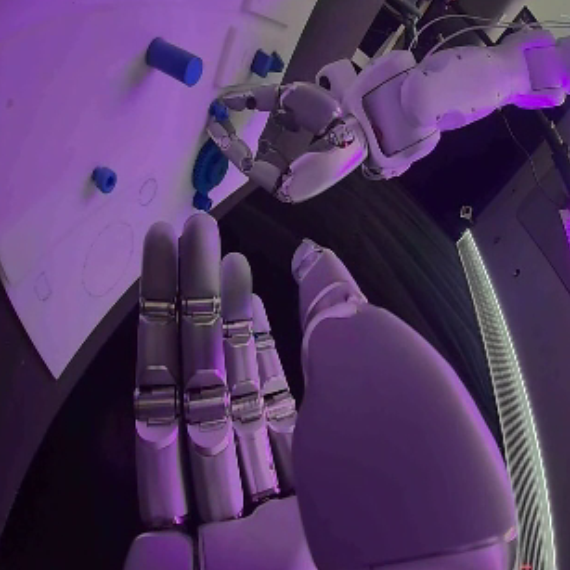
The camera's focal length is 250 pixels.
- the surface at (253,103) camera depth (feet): 0.8
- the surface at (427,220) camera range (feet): 8.6
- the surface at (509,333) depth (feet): 5.3
